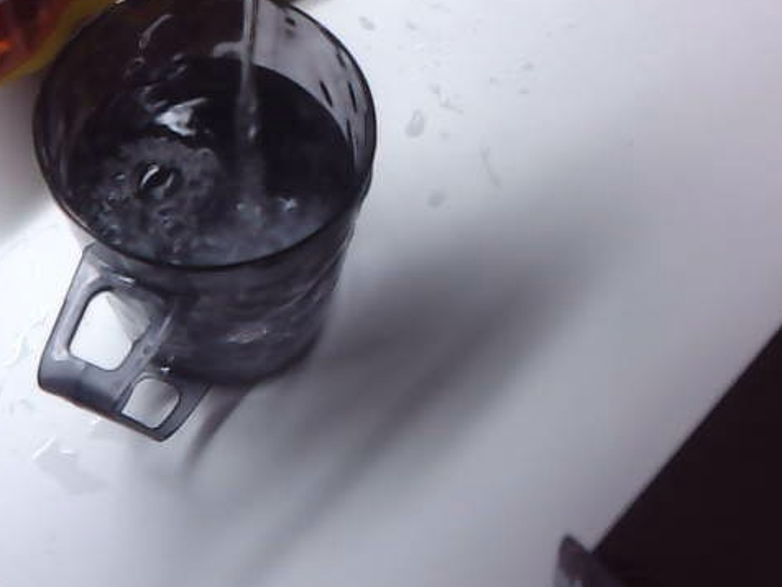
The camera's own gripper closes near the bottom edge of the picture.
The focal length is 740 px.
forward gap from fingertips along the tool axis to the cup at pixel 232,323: 3.4 inches.
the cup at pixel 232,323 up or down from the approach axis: Down.
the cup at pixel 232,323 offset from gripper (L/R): Left by 0.6 inches.
